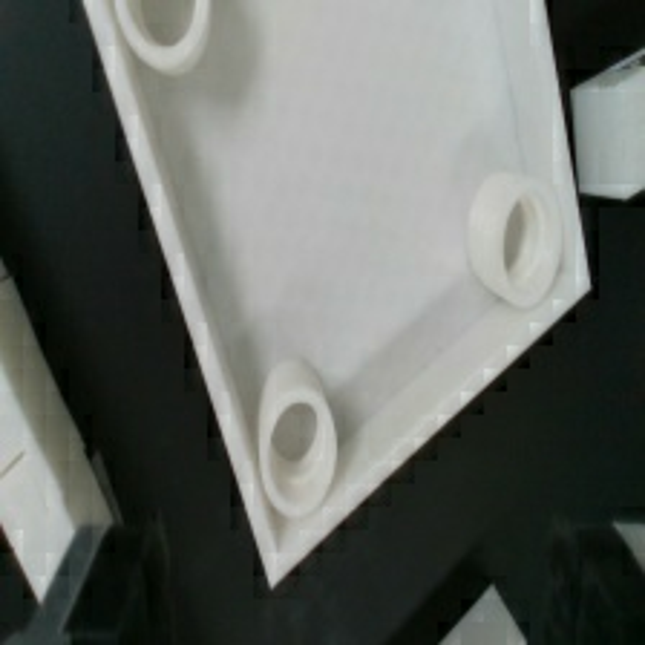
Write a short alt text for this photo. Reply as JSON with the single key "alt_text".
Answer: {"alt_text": "A white, shallow tray-like object with raised edges and hollow round posts, lying on a dark surface with other white pieces around it"}
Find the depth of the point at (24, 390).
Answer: 0.171 metres
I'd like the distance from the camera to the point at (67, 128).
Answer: 0.185 metres
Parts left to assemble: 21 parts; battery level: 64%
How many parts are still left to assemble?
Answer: 21 parts
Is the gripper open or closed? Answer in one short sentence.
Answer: The gripper appears to be open, with dark finger-like shapes set apart at the bottom left and bottom right.
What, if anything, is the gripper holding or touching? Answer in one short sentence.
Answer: The gripper doesn't appear to be holding anything.
